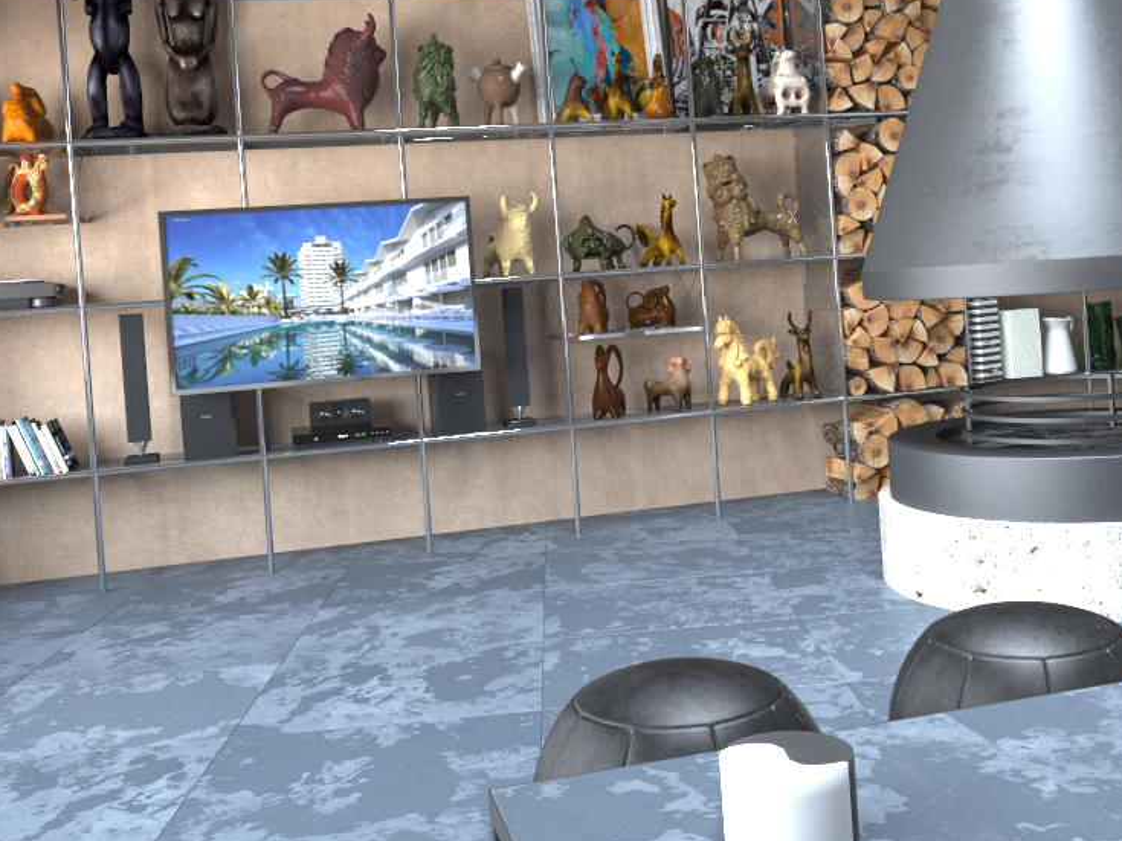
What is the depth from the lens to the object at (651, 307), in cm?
535.6
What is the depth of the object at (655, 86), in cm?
538.2
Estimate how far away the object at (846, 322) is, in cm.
558.8
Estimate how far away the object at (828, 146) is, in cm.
558.3
